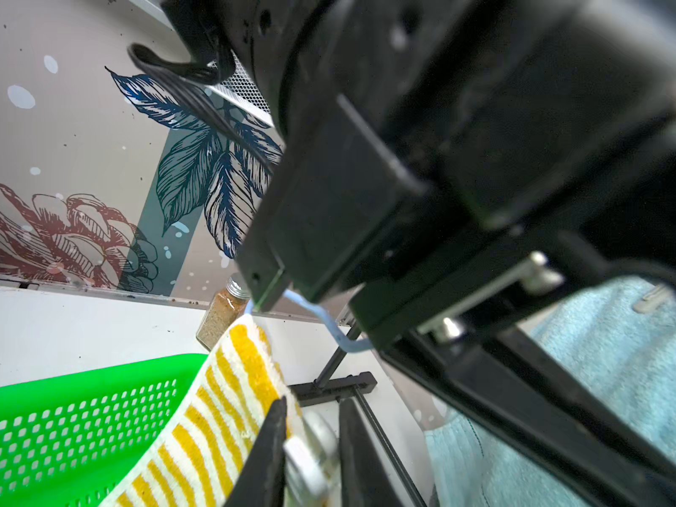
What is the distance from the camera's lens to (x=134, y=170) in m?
0.389

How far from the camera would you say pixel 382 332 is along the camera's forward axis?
72 millimetres

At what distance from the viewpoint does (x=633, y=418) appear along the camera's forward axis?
229 mm

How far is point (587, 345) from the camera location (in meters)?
0.294

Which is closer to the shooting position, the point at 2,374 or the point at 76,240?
the point at 2,374

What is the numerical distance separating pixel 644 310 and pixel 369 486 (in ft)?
1.074

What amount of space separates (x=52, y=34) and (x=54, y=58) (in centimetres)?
2.3

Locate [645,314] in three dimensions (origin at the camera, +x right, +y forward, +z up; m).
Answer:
(0.259, 0.268, -0.048)

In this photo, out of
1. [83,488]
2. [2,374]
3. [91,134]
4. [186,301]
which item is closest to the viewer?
[83,488]

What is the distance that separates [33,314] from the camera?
0.313 meters

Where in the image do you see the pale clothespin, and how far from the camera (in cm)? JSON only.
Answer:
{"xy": [310, 456], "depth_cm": 7.4}

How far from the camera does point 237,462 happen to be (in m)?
0.148

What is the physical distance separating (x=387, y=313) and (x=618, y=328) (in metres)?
0.318

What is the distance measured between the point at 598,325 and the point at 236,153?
49.0 centimetres

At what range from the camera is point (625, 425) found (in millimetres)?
72

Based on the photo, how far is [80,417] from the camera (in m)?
0.213

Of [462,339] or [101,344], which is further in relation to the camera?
[101,344]

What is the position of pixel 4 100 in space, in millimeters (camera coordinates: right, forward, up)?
(-386, 290, 165)
